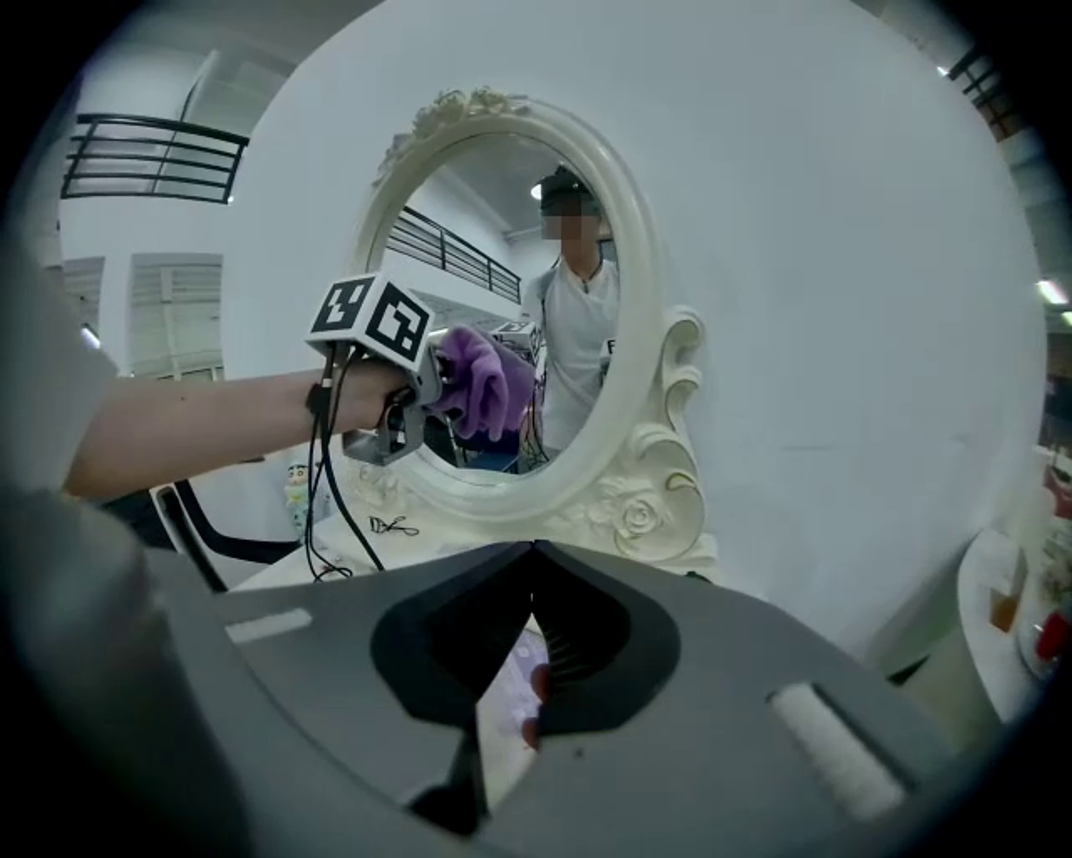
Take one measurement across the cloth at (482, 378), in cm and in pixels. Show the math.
Real size ≈ 13.9 cm
Endpoints: (456, 432), (500, 343)
Apparent size = √((500 - 456)² + (432 - 343)²) = 99 px
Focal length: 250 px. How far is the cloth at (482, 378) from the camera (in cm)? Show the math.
Distance = focal length · real size / apparent size = 250 · 13.9 / 99 = 35.1 cm
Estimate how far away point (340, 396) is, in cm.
17.8
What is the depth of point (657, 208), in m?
0.213
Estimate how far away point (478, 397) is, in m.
0.329
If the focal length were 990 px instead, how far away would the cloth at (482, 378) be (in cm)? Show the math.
Distance = focal length · real size / apparent size = 990 · 13.9 / 99 = 139.0 cm
